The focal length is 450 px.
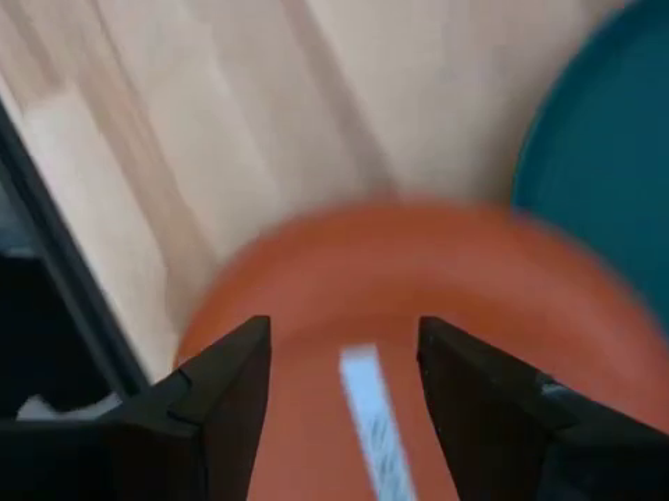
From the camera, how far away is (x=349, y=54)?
0.181m

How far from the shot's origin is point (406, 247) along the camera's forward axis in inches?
5.65

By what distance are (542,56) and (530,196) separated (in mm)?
55

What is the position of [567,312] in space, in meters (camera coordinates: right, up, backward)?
(0.066, -0.018, -0.133)

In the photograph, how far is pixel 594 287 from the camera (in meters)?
0.137

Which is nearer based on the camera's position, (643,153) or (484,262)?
(484,262)

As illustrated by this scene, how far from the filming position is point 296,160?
187mm

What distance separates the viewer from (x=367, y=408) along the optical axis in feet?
0.469

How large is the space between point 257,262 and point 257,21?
100 millimetres

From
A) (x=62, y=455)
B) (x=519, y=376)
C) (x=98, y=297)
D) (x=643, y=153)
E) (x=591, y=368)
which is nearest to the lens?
(x=62, y=455)

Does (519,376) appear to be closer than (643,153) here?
Yes

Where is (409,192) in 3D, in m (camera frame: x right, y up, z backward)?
(0.030, 0.023, -0.185)

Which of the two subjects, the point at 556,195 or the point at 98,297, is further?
the point at 98,297

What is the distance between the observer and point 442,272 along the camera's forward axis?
13.9 cm

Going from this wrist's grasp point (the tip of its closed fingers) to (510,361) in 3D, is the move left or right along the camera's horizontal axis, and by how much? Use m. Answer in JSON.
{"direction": "right", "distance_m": 0.028}

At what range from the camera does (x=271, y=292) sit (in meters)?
0.152

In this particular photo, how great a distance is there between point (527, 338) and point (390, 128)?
0.095 metres

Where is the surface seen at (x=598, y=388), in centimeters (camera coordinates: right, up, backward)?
(7.4, -3.9, -13.1)

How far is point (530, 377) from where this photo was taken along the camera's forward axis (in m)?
0.076

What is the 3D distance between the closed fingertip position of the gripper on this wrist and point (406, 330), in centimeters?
3.4

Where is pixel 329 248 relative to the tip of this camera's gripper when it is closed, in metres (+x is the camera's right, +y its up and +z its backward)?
(-0.005, 0.020, -0.040)

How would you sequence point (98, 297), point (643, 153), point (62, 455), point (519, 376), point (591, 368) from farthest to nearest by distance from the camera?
1. point (98, 297)
2. point (643, 153)
3. point (591, 368)
4. point (519, 376)
5. point (62, 455)

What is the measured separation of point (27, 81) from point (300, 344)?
0.172m

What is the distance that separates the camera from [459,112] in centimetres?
18.0

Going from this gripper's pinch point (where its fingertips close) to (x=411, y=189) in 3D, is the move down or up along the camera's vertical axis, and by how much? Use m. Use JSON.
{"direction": "up", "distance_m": 0.044}

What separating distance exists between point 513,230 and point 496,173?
4.5cm

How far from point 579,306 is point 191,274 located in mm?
147
